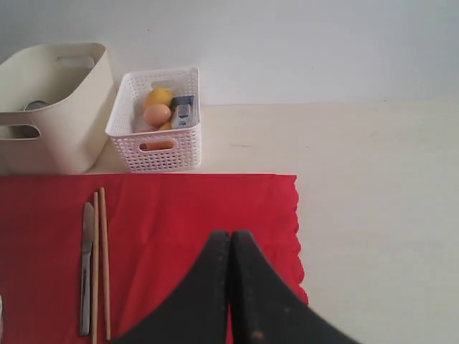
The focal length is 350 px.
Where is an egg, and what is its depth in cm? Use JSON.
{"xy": [156, 115], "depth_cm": 64.5}
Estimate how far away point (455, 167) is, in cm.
55.5
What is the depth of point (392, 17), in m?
0.601
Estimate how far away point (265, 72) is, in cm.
69.2
